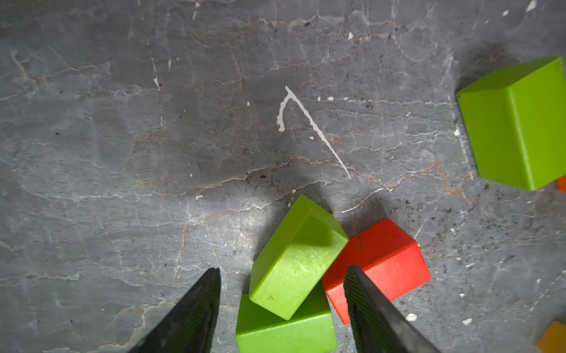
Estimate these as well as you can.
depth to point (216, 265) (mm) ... 142
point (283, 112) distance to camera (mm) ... 123
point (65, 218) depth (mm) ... 128
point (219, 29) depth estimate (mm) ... 111
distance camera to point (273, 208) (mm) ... 136
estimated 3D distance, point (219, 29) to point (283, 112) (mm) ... 55
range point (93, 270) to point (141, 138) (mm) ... 96
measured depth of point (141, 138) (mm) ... 121
